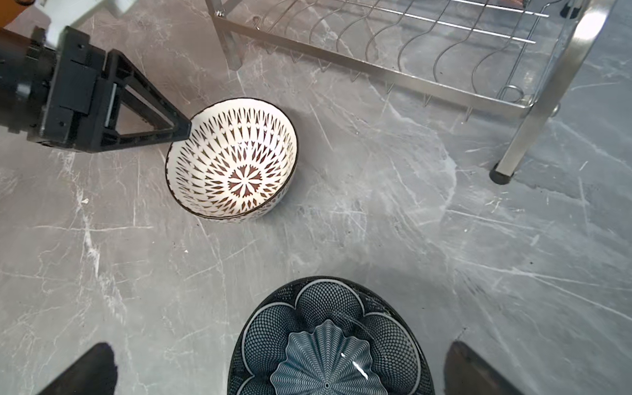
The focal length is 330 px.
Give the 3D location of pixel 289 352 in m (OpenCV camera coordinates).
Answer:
(-0.020, 0.100, 0.238)

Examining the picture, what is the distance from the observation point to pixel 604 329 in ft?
0.837

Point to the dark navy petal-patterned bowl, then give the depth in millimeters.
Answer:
(330, 380), 236 millimeters

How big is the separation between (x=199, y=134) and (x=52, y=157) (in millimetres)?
214

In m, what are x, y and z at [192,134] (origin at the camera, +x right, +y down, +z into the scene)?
(-0.116, -0.055, 0.294)

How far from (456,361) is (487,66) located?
1.152ft

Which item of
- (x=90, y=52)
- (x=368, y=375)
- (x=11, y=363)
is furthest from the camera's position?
(x=11, y=363)

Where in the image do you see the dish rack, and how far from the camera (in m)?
[580, 38], 0.203 m

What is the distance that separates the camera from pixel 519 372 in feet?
0.809

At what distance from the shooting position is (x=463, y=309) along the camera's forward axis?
10.44 inches

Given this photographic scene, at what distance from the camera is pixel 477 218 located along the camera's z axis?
295mm

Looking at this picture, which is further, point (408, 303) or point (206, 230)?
point (206, 230)

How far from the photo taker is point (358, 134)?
1.121ft

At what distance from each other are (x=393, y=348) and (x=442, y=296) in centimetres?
7.2

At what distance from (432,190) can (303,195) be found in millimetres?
115

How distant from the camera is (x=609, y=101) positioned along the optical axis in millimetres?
338

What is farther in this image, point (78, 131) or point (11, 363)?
point (11, 363)

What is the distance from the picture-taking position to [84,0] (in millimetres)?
206

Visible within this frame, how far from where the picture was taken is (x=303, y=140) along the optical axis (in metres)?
0.343
